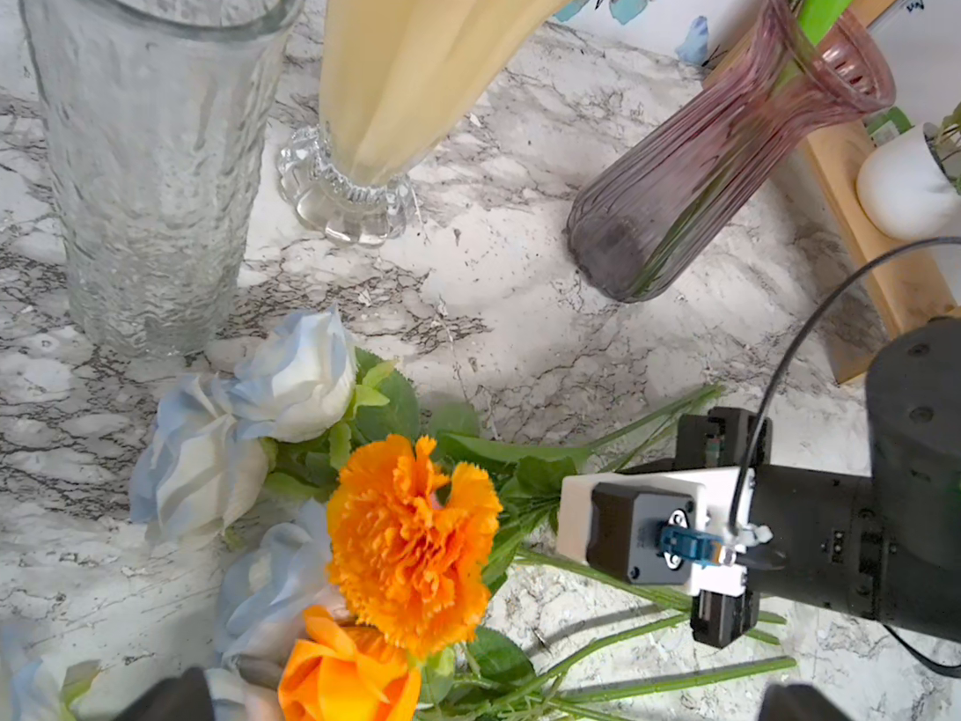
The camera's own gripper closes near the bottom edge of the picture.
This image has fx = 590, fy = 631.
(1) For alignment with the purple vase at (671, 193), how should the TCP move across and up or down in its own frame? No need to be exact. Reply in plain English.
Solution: Needs 125mm right and 11mm up to point at the purple vase.
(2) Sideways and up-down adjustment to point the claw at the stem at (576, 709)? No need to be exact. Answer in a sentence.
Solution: Move the gripper 53mm right and 219mm down.
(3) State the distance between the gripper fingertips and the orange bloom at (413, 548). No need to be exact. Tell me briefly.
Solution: About 92mm.
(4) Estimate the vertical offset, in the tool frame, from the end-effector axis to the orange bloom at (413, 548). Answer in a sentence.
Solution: The up/down move of the end effector in its own frame that lines it up with the orange bloom at (413, 548) is 41mm down.
